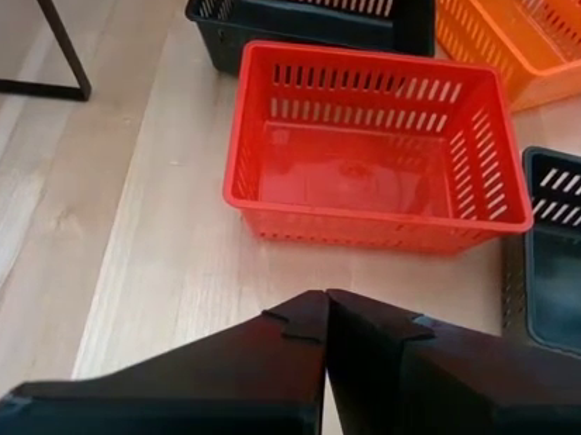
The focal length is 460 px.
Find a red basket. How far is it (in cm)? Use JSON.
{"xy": [372, 154], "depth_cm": 31.1}
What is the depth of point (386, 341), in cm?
6.7
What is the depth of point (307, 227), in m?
0.251
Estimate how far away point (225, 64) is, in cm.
32.3
